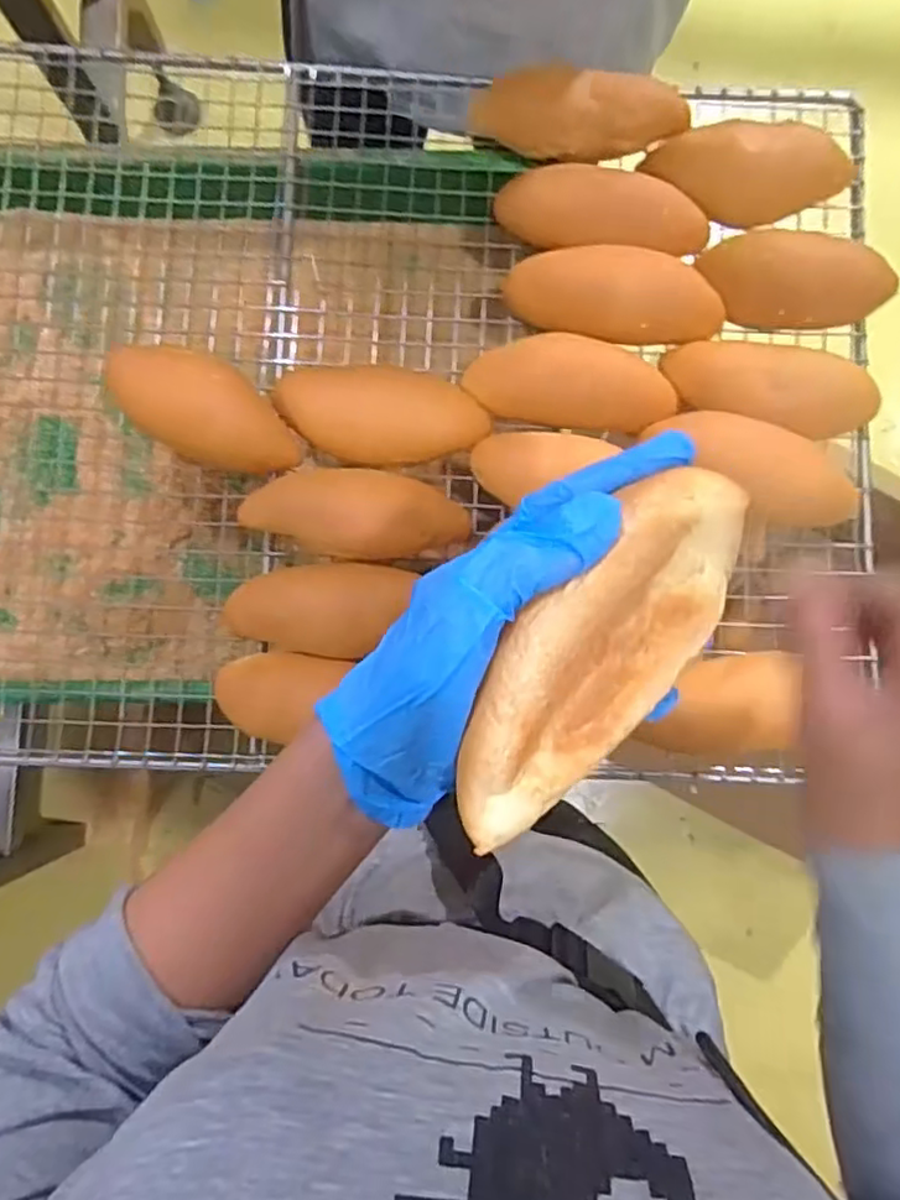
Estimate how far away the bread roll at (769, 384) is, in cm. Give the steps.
Edge pixels: (661, 358), (878, 410)
Physical size ≈ 16.4 cm
Apparent size = √((878 - 661)² + (410 - 358)²) = 223 px
Focal length ≈ 750 px
Distance from the camera = focal length · physical size / apparent size = 750 · 16.4 / 223 = 55.2 cm
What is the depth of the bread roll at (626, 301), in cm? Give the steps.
Edge pixels: (502, 281), (725, 312)
Physical size ≈ 15.8 cm
Apparent size = √((725 - 502)² + (312 - 281)²) = 225 px
Distance from the camera = focal length · physical size / apparent size = 750 · 15.8 / 225 = 52.7 cm
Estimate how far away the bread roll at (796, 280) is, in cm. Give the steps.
Edge pixels: (706, 280), (897, 274)
Physical size ≈ 14.1 cm
Apparent size = √((897 - 706)² + (280 - 274)²) = 191 px
Distance from the camera = focal length · physical size / apparent size = 750 · 14.1 / 191 = 55.4 cm
